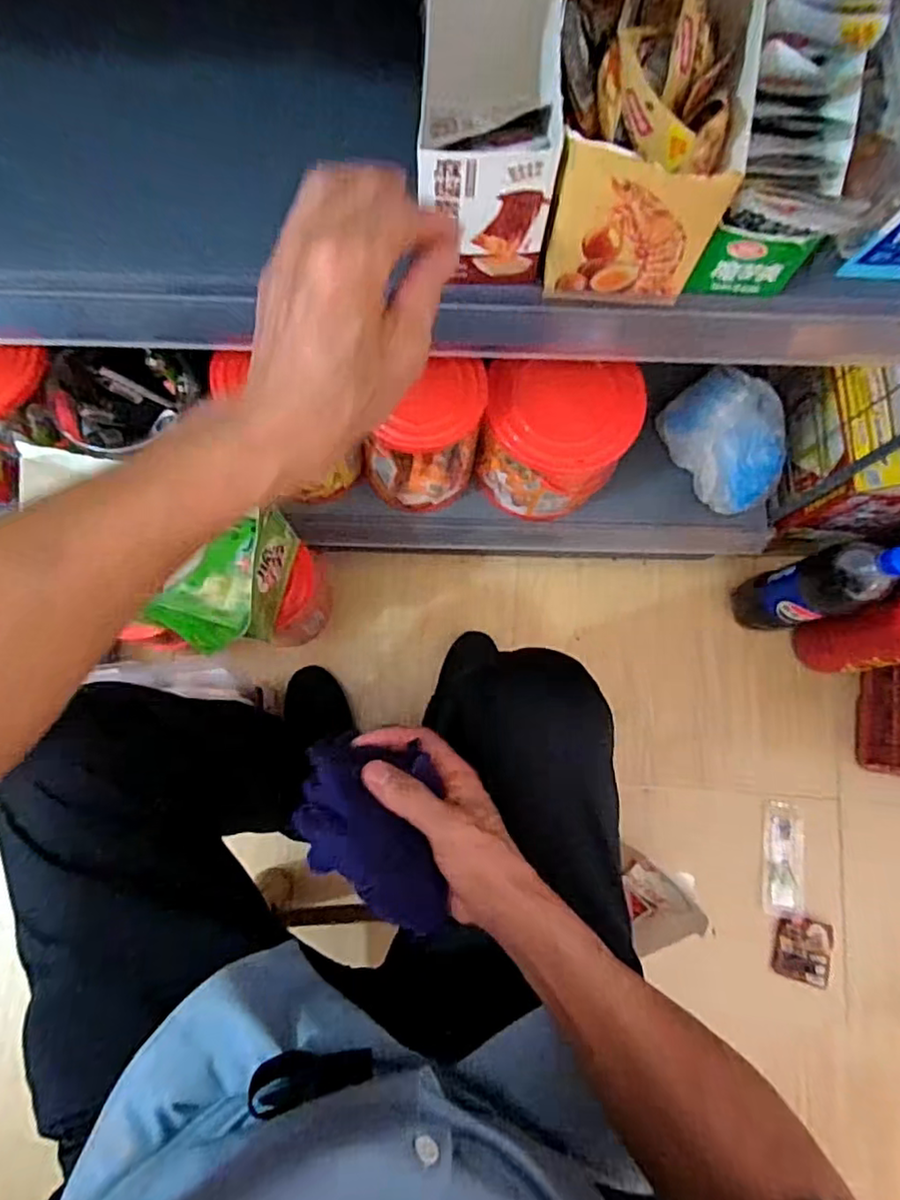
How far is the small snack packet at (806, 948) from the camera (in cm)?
87.9
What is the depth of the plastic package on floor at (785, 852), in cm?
90.5
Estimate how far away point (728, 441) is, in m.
0.761
